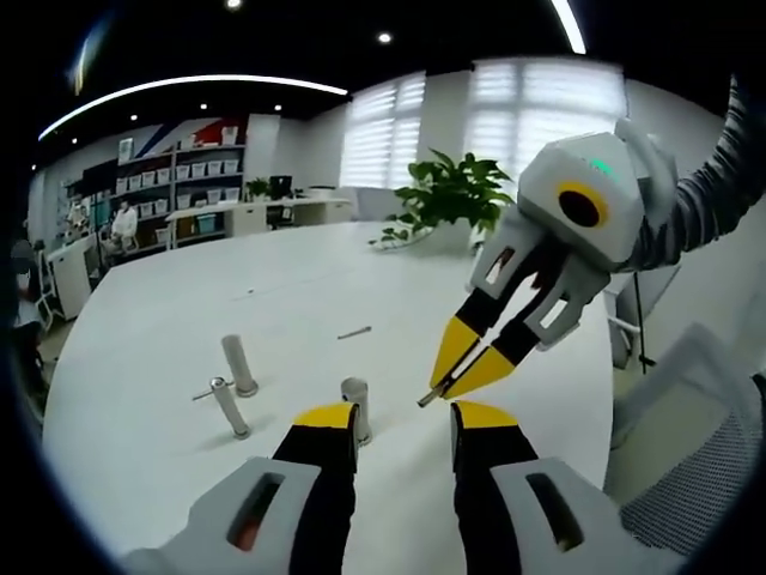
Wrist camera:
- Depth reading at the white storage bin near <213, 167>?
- about 327.5 centimeters
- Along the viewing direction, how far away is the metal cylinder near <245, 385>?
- about 20.9 centimeters
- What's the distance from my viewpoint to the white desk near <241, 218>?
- about 221.7 centimeters
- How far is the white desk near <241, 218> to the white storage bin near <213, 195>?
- about 233.3 centimeters
